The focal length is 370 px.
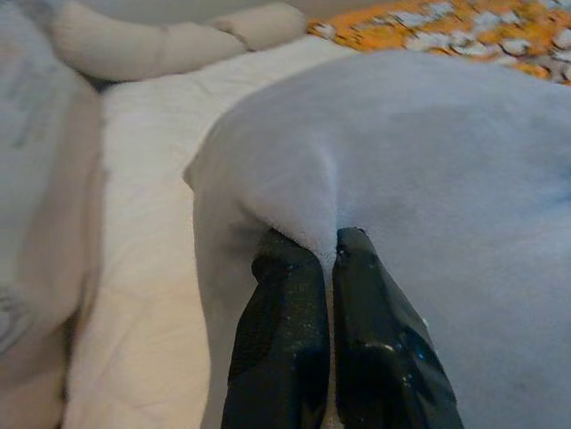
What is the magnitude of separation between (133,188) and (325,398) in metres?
0.582

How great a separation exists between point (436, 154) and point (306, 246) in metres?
0.065

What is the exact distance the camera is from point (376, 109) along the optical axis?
0.134 metres

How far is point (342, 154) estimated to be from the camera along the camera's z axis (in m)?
0.112

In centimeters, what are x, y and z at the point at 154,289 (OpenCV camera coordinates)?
(-14.6, 8.4, 41.5)

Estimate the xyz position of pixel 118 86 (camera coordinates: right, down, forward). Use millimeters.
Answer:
(-440, -336, 980)

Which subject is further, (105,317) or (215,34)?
(215,34)

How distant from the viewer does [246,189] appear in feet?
0.337

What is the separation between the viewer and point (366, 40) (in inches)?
40.72

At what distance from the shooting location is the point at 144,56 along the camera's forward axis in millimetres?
962

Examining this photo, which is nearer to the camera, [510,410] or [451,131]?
[510,410]

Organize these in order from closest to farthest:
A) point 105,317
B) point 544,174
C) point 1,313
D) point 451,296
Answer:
point 451,296
point 544,174
point 1,313
point 105,317

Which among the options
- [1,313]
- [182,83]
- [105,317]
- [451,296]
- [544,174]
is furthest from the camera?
[182,83]

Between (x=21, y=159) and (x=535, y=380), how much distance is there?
1.769 feet

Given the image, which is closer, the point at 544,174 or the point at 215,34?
the point at 544,174

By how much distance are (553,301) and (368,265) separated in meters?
0.056

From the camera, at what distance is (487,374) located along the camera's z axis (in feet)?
0.265

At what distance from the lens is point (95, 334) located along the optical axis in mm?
383

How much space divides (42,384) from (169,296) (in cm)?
13.0

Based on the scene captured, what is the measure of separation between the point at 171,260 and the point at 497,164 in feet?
1.294

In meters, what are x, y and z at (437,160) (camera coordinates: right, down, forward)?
(0.049, -0.017, 0.120)

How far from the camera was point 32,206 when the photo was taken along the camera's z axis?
1.397 ft

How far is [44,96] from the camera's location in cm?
61.7
